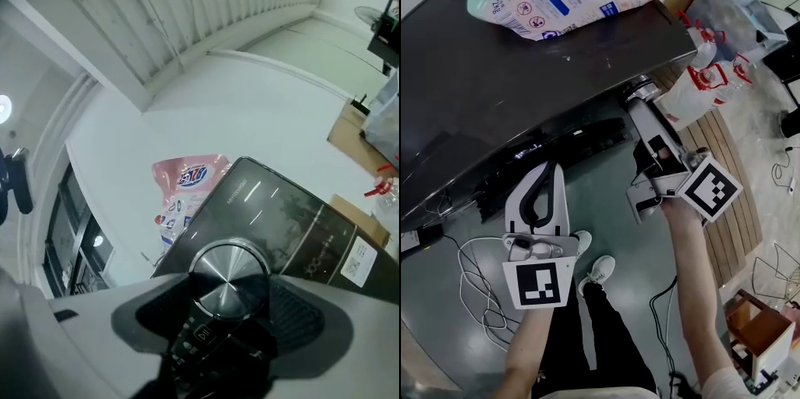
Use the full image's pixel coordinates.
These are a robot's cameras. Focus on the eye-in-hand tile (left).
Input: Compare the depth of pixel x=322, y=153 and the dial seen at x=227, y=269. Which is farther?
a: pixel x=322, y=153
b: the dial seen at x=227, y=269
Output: a
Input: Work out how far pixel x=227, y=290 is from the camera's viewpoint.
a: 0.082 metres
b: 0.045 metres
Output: a
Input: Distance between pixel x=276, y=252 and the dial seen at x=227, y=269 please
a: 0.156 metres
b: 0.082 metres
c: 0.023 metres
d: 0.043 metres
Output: d
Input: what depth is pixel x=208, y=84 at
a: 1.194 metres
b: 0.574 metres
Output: a
